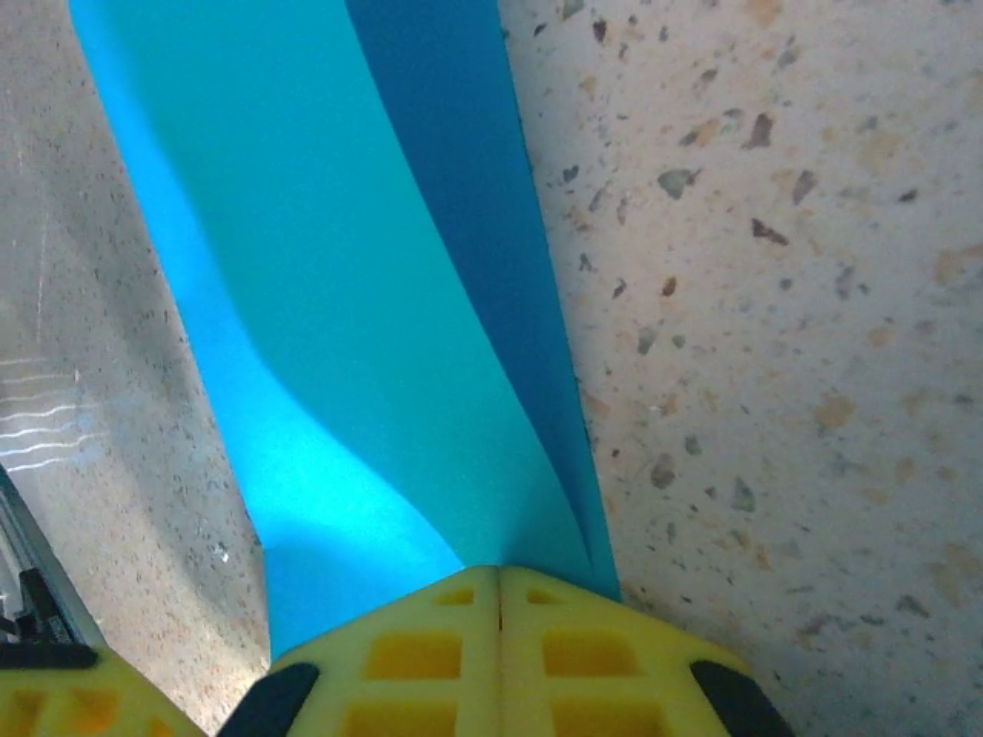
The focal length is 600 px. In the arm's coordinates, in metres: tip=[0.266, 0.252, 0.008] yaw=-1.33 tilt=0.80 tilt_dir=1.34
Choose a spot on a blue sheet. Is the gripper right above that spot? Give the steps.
Blue sheet: pixel (326, 152)
Spot straight below the gripper: (513, 592)
Error right in the image: about -0.034 m
Error up in the image: about 0.071 m
Image right, in the arm's axes = (cos(yaw), sin(yaw)) = (cos(-1.33), sin(-1.33)) = (0.238, -0.971)
Image up, in the arm's axes = (-sin(yaw), cos(yaw)) = (0.971, 0.238)
Move = error right * image right + error up * image up = -0.034 * (0.238, -0.971) + 0.071 * (0.971, 0.238) = (0.061, 0.050) m
Goal = tip + move = (0.266, 0.252) + (0.061, 0.050) = (0.327, 0.302) m
Distance to move = sqrt(0.061^2 + 0.050^2) = 0.079 m
Lined up (within 0.02 m)? 0.079 >= 0.02, so no
